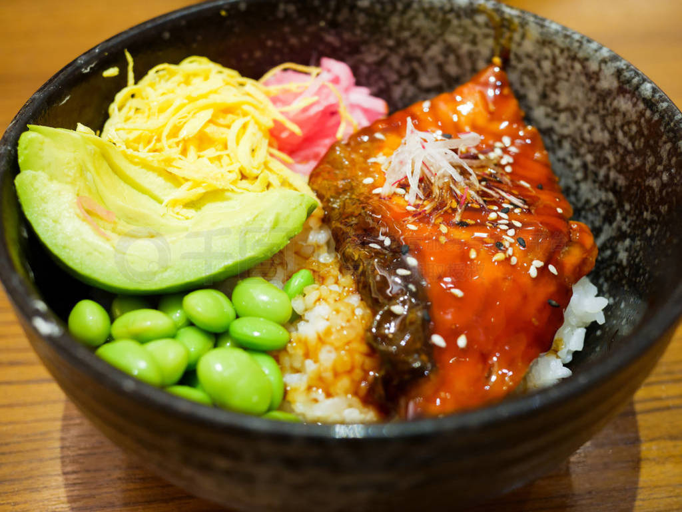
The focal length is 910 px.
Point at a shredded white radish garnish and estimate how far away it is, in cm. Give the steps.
Pixel: (432, 166)
Endpoints: (383, 164), (471, 168)
Apparent size = √((471 - 383)² + (168 - 164)²) = 88 px
True size ≈ 2.5 cm
Depth = focal length × true size / apparent size = 910 × 2.5 / 88 = 25.9 cm
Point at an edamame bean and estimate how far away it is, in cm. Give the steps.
Pixel: (234, 380)
Endpoints: (202, 357), (268, 406)
Apparent size = √((268 - 202)² + (406 - 357)²) = 82 px
True size ≈ 1.9 cm
Depth = focal length × true size / apparent size = 910 × 1.9 / 82 = 21.1 cm
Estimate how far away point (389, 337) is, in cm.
22.3
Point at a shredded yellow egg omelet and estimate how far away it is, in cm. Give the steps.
Pixel: (202, 130)
Endpoints: (116, 96), (312, 193)
Apparent size = √((312 - 116)² + (193 - 96)²) = 219 px
True size ≈ 6.3 cm
Depth = focal length × true size / apparent size = 910 × 6.3 / 219 = 26.2 cm
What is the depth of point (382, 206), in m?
0.250
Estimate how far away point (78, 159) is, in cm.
23.1
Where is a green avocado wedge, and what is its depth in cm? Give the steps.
Pixel: (139, 222)
Endpoints: (16, 187), (280, 248)
Apparent size = √((280 - 16)² + (248 - 187)²) = 271 px
True size ≈ 6.8 cm
Depth = focal length × true size / apparent size = 910 × 6.8 / 271 = 22.8 cm
